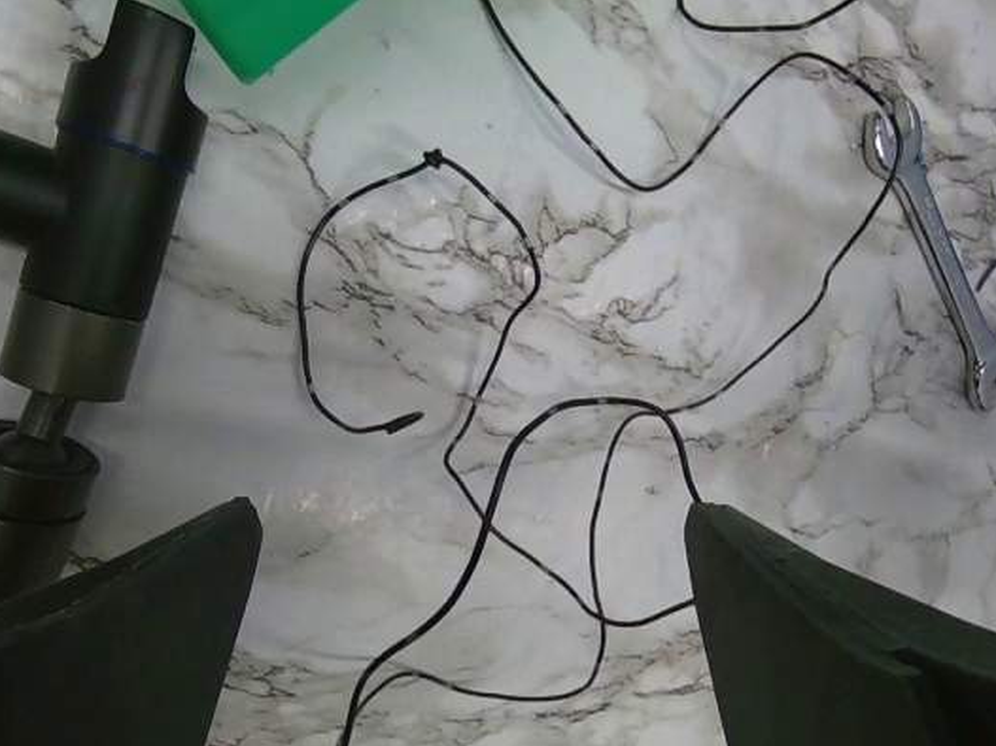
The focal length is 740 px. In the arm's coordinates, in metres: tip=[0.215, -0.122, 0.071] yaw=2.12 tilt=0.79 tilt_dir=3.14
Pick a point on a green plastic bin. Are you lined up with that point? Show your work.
Green plastic bin: at (257, 14)
Spot straight below the gripper: (381, 456)
Offset right in the image ≈ -0.033 m
Offset up in the image ≈ 0.094 m
Image right, in the arm's axes = (cos(yaw), sin(yaw)) = (cos(2.12), sin(2.12)) = (-0.522, 0.853)
Image up, in the arm's axes = (-sin(yaw), cos(yaw)) = (-0.853, -0.522)
Move = offset right × image right + offset up × image up = -0.033 × (-0.522, 0.853) + 0.094 × (-0.853, -0.522) = (-0.063, -0.077) m
Target = tip + move = (0.215, -0.122) + (-0.063, -0.077) = (0.152, -0.199) m
Length of the move = √((-0.063)² + (-0.077)²) = 0.099 m
Lined up (within 0.02 m)? 0.099 ≥ 0.02, so no
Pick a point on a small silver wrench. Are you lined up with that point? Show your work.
Small silver wrench: at (991, 359)
Spot straight below the gripper: (381, 456)
Offset right in the image ≈ 0.265 m
Offset up in the image ≈ 0.011 m
Image right, in the arm's axes = (cos(yaw), sin(yaw)) = (cos(2.12), sin(2.12)) = (-0.522, 0.853)
Image up, in the arm's axes = (-sin(yaw), cos(yaw)) = (-0.853, -0.522)
Move = offset right × image right + offset up × image up = 0.265 × (-0.522, 0.853) + 0.011 × (-0.853, -0.522) = (-0.148, 0.220) m
Target = tip + move = (0.215, -0.122) + (-0.148, 0.220) = (0.067, 0.098) m
Length of the move = √((-0.148)² + 0.220²) = 0.265 m
Lined up (within 0.02 m)? 0.265 ≥ 0.02, so no
